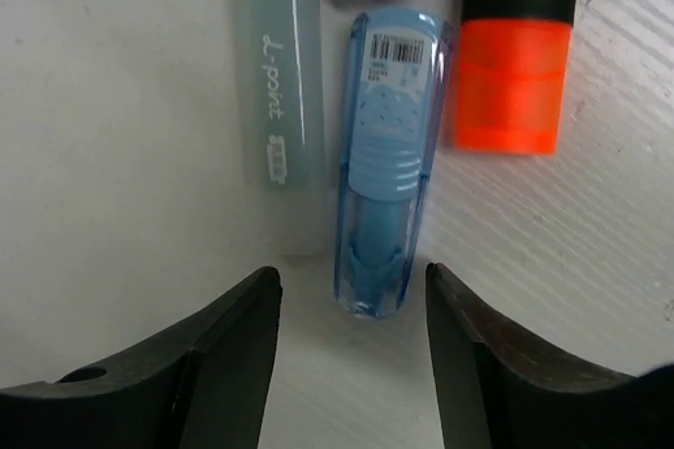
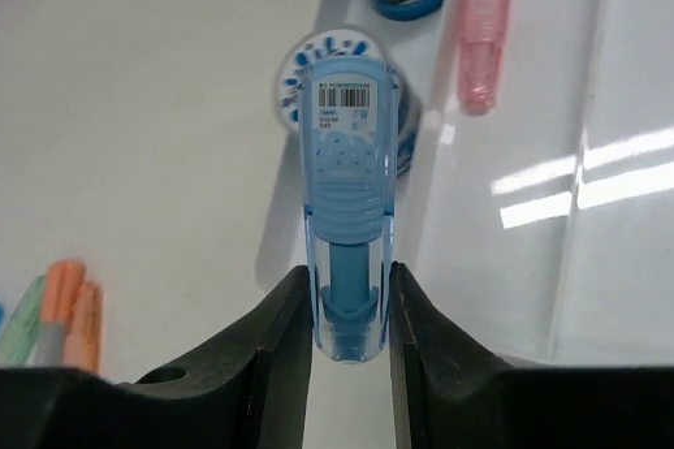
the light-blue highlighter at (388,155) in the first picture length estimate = 8.3 cm.
